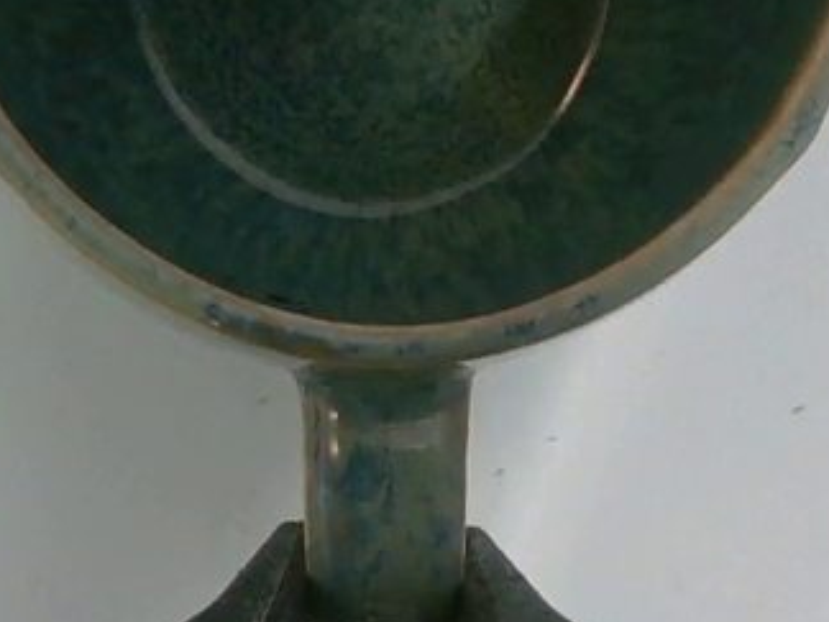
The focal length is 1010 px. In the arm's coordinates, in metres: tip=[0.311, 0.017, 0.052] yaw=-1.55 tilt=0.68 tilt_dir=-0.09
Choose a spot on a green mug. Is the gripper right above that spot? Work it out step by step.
Green mug: at (392, 93)
Going straight down, the gripper lands at: (382, 547)
Gap right in the picture ≈ 0.004 m
Gap up in the picture ≈ 0.068 m
Picture right, in the arm's axes = (cos(yaw), sin(yaw)) = (cos(-1.55), sin(-1.55)) = (0.021, -1.000)
Picture up, in the arm's axes = (-sin(yaw), cos(yaw)) = (1.000, 0.021)
Move = gap right · picture right + gap up · picture up = 0.004 · (0.021, -1.000) + 0.068 · (1.000, 0.021) = (0.068, -0.003) m
Target = tip + move = (0.311, 0.017) + (0.068, -0.003) = (0.379, 0.014) m
Length of the move = √(0.068² + (-0.003)²) = 0.068 m
Lined up (within 0.02 m)? 0.068 ≥ 0.02, so no
